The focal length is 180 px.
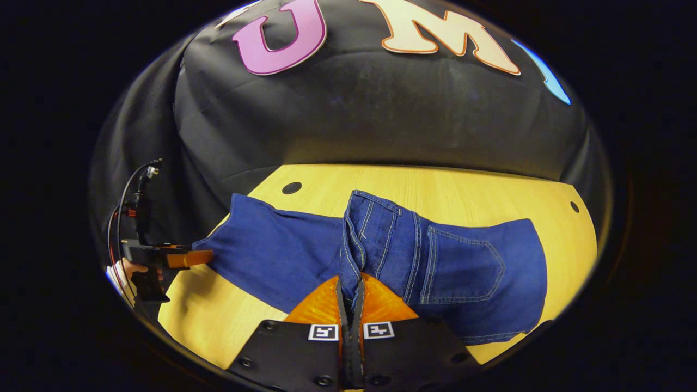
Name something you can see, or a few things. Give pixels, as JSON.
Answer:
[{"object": "back pocket", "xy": [463, 267]}, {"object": "cuffs", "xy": [228, 239]}, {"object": "cable", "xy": [122, 200]}, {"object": "waistband", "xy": [354, 239]}]

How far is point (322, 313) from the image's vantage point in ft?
0.271
